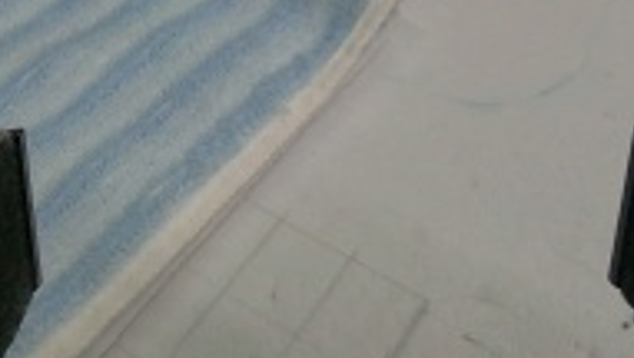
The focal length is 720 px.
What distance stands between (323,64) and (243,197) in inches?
2.12

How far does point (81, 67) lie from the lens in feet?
0.672

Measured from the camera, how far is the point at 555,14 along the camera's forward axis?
23.2 cm

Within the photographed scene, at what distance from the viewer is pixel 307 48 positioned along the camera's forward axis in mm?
217

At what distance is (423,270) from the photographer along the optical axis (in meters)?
0.172

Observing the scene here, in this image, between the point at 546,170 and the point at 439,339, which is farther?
the point at 546,170

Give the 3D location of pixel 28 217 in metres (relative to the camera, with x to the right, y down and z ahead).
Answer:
(-0.040, 0.005, 0.098)

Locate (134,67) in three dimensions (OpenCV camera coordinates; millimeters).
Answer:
(-54, -33, 207)

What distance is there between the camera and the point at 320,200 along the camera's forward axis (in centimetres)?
18.3

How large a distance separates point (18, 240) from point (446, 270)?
10.5cm

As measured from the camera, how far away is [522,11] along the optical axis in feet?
0.765

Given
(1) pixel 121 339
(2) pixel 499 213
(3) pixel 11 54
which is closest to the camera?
(1) pixel 121 339

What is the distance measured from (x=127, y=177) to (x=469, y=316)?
8.9 centimetres

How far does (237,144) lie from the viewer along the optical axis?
19.2 centimetres

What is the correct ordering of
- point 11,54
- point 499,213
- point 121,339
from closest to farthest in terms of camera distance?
point 121,339 < point 499,213 < point 11,54

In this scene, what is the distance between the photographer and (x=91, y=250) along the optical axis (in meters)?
0.168

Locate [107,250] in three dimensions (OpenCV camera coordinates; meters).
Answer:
(-0.050, 0.017, 0.169)

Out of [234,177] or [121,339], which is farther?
[234,177]

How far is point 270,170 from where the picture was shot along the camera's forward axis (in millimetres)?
187

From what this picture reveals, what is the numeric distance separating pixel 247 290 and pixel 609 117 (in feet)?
0.370

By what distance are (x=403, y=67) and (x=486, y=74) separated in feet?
0.079

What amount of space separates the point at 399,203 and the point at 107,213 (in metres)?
0.072
